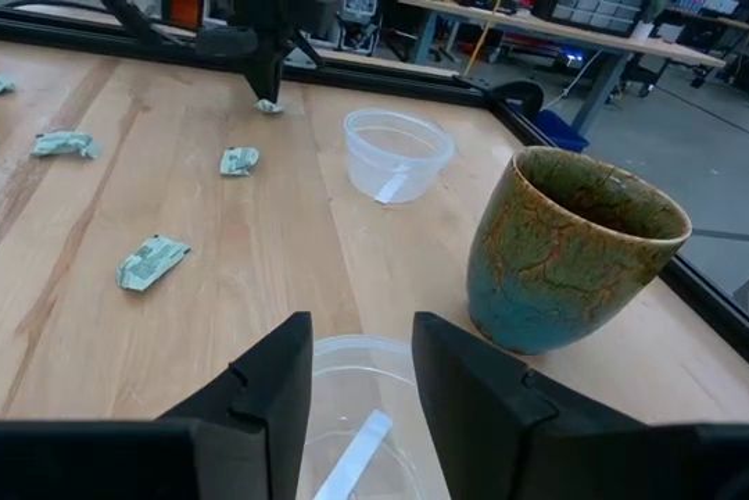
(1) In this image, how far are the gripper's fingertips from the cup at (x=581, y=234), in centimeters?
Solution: 16.9
